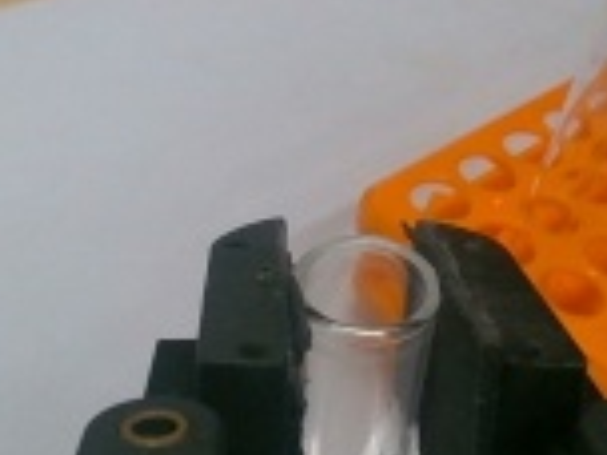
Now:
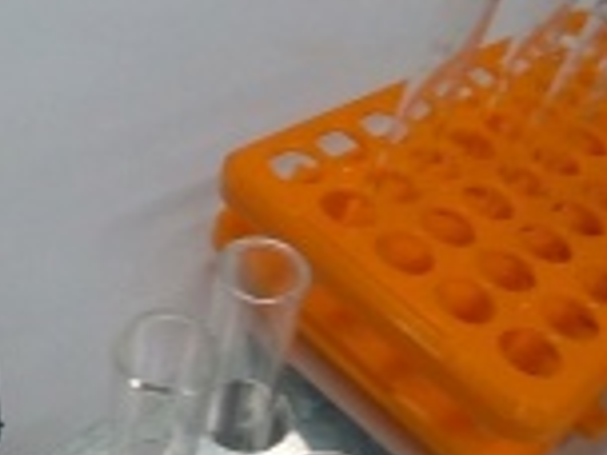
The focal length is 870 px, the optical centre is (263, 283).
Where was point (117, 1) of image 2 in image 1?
[224, 28]
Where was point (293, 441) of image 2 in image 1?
out of view
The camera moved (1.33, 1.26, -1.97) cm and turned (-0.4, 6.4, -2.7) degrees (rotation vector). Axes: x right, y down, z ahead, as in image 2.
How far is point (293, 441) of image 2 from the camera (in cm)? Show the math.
In image 1: out of view, so can't triangulate
Depth by eye: about 16.6 cm
